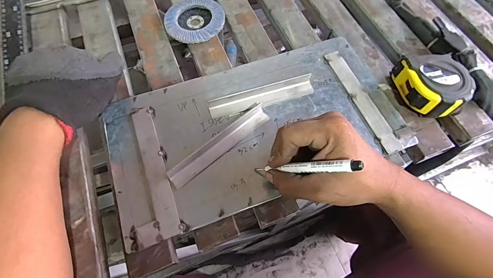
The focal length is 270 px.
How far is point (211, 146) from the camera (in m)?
0.337
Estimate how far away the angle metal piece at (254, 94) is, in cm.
37.8
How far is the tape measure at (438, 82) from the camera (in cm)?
37.7
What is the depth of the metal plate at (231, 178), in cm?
36.4
